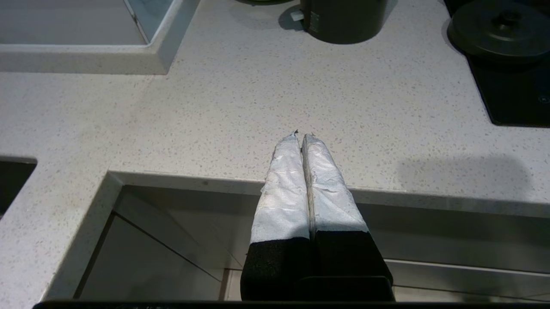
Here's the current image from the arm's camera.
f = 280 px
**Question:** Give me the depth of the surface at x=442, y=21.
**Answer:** 18.5 inches

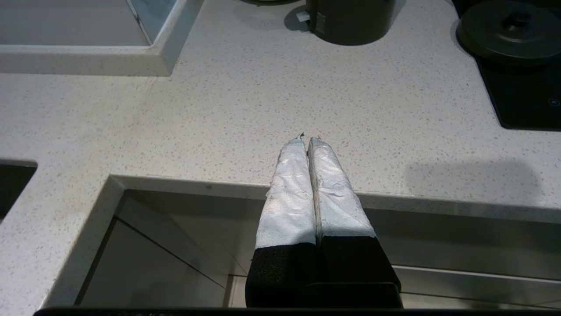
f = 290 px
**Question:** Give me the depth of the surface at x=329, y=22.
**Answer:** 17.3 inches

